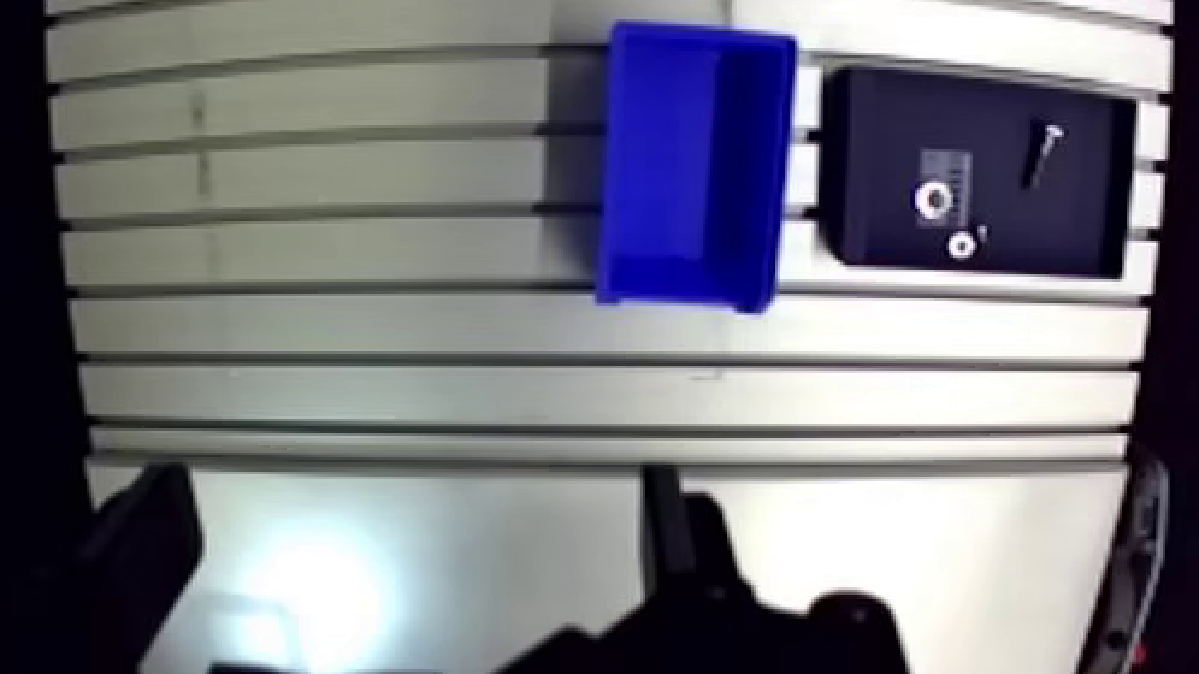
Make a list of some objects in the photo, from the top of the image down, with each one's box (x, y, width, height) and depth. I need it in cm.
1. blue plastic bin: [597, 22, 200, 291]; 55.9 cm
2. black tray: [819, 67, 317, 210]; 55.6 cm

